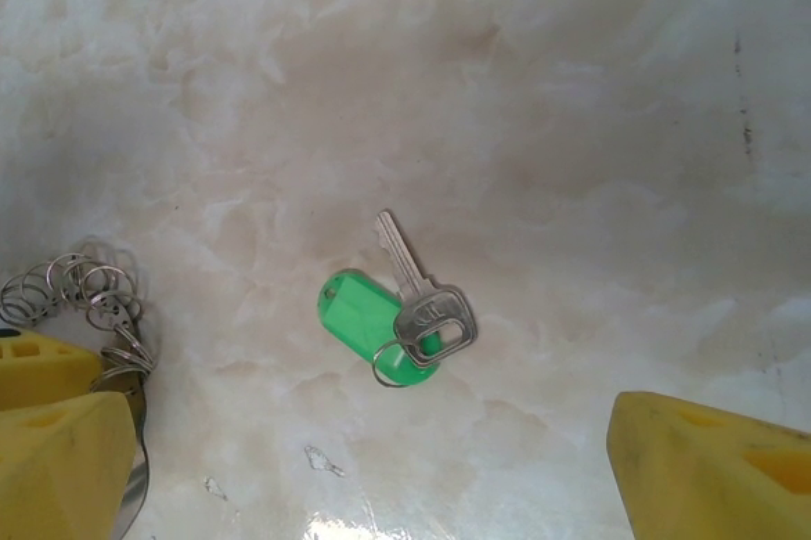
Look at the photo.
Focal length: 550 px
Q: Estimate the left/right move needed to align the gripper with the key near 403,312. Tell me briefly.
A: For the key near 403,312: 1.1 centimetres to the right.
Q: In this picture, how far from the camera is the key near 403,312? Answer in a sentence.
A: It's roughly 17.7 centimetres from the lens.
